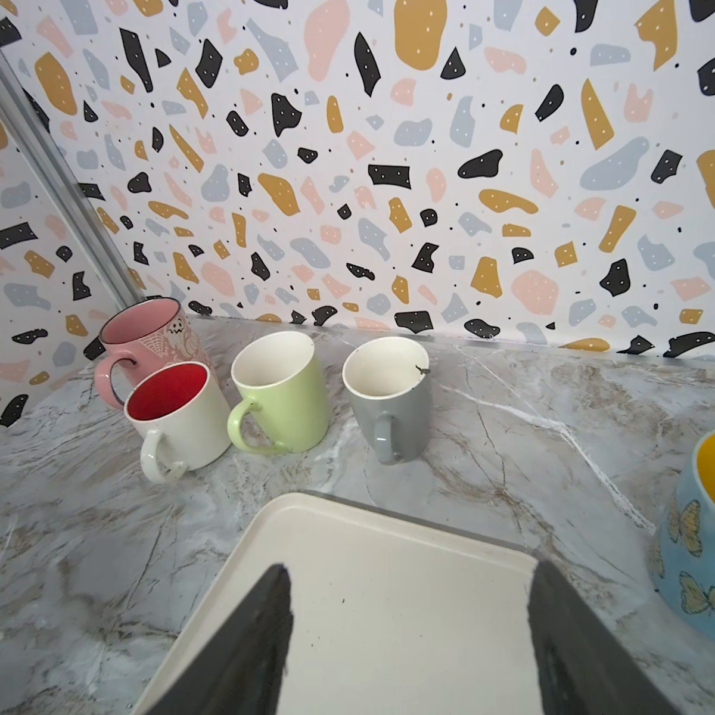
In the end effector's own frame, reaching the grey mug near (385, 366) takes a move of 3 centimetres left, 10 centimetres down and 29 centimetres forward.
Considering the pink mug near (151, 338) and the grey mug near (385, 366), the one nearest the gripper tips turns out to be the grey mug.
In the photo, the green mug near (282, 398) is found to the left of the gripper.
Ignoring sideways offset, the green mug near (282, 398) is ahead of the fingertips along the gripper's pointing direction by 26 centimetres.
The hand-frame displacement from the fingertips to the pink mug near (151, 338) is 28 centimetres left, 9 centimetres down and 33 centimetres forward.
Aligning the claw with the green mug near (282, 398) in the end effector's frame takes 12 centimetres left and 11 centimetres down.
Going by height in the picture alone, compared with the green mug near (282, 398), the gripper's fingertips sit lower.
